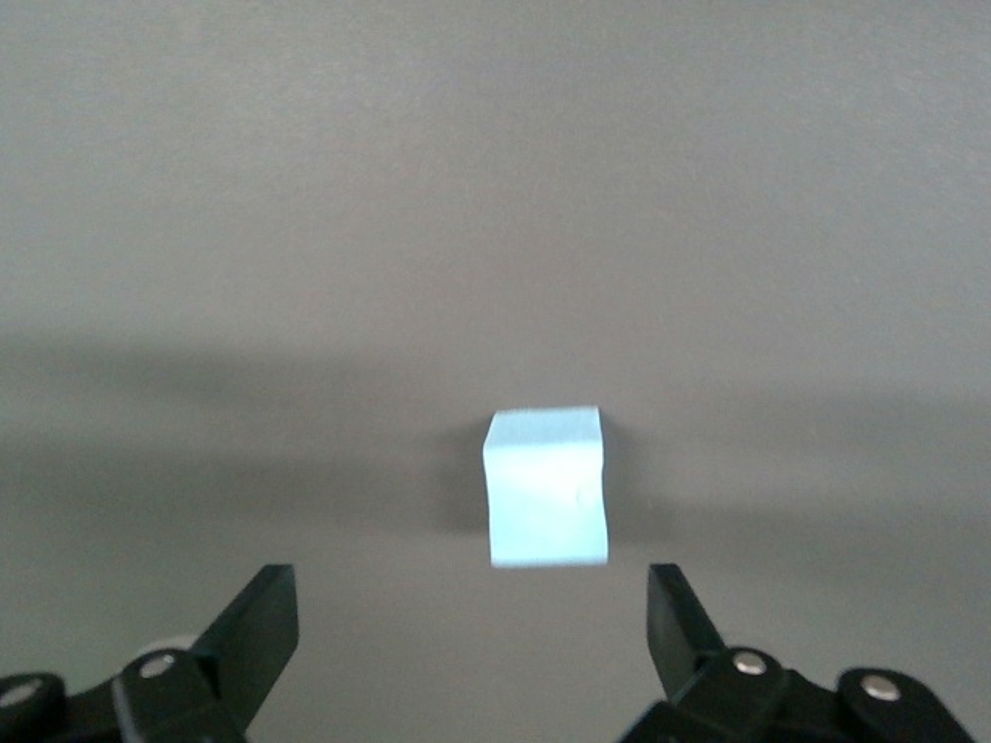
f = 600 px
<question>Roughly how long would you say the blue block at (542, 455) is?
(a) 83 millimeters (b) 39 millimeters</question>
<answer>a</answer>
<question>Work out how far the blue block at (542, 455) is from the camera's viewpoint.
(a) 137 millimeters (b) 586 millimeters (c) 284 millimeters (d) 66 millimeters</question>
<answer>c</answer>
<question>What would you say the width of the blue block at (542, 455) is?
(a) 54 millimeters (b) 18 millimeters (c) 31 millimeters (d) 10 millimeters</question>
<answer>a</answer>
